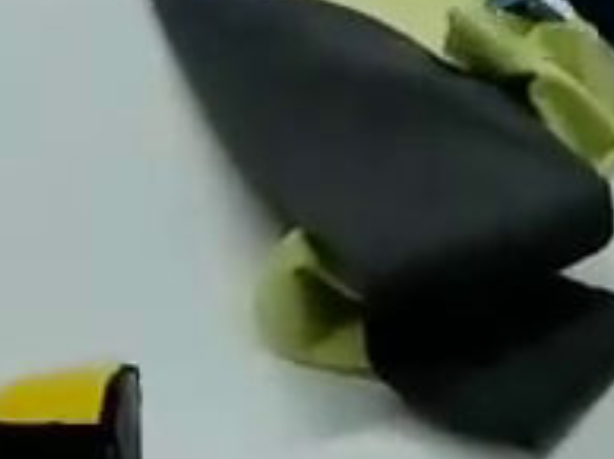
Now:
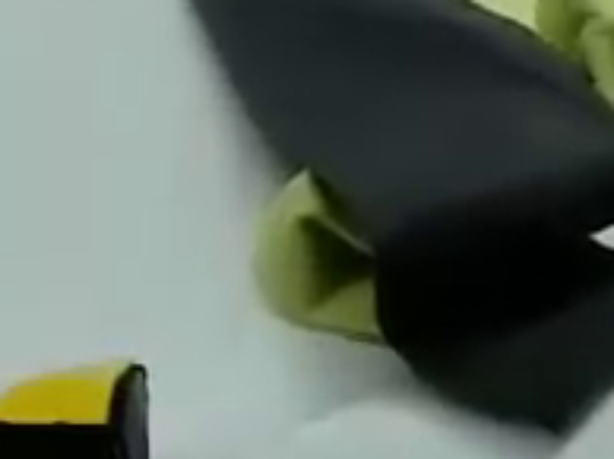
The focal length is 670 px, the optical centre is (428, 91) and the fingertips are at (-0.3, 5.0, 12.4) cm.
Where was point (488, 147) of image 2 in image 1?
[460, 195]
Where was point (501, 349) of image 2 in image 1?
[481, 379]
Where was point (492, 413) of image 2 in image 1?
[475, 438]
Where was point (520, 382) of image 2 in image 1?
[500, 408]
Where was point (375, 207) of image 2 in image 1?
[360, 256]
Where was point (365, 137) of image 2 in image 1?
[347, 191]
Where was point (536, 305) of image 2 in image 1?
[511, 337]
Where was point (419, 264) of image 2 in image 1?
[402, 304]
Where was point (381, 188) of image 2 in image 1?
[365, 238]
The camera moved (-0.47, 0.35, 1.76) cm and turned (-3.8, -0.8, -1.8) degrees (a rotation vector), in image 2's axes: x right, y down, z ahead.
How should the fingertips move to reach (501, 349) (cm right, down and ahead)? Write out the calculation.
In image 1: (481, 379)
Lens distortion: too large to triangulate
Depth ≈ 17.5 cm
Right of the camera ≈ 2.0 cm
Down from the camera ≈ 7.2 cm
Offset = (right, down, depth) - fingertips = (2.0, 7.2, 17.5) - (-0.3, 5.0, 12.4) = (2.3, 2.2, 5.1) cm
Between the fingers? no
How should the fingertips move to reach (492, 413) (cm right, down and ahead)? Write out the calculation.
In image 1: (475, 438)
Lens distortion: too large to triangulate
Depth ≈ 16.5 cm
Right of the camera ≈ 1.7 cm
Down from the camera ≈ 8.7 cm
Offset = (right, down, depth) - fingertips = (1.7, 8.7, 16.5) - (-0.3, 5.0, 12.4) = (2.0, 3.7, 4.1) cm
Between the fingers? no
